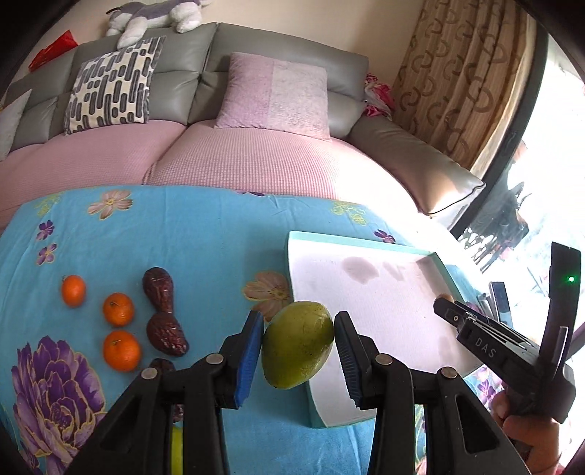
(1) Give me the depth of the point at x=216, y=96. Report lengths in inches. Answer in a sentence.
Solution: The distance between the lens and the point at x=216, y=96 is 26.6 in.
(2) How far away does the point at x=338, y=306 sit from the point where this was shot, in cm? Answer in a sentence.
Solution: From the lens, the point at x=338, y=306 is about 26.6 cm away.
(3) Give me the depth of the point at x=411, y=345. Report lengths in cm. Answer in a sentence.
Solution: In this image, the depth of the point at x=411, y=345 is roughly 25.1 cm.
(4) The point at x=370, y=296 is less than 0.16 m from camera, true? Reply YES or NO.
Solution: NO
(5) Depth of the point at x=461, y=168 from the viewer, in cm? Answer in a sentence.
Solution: Measured from the camera, the point at x=461, y=168 is 58.0 cm away.
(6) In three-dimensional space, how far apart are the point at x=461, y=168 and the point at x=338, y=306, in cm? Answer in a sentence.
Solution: The segment joining the point at x=461, y=168 and the point at x=338, y=306 has a length of 71.2 cm.
